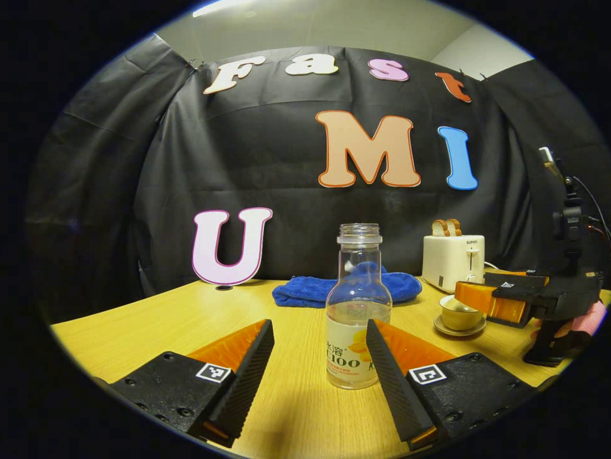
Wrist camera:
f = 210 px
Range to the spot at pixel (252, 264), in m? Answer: 0.588 m from the camera.
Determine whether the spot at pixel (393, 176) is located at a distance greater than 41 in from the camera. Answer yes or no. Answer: no
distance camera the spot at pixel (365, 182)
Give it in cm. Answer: About 61.0 cm from the camera.
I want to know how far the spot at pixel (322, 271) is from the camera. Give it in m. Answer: 0.633 m or so.
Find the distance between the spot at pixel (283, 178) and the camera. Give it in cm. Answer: The camera is 62.5 cm from the spot at pixel (283, 178).
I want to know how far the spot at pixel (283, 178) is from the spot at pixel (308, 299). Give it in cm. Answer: About 42.3 cm.
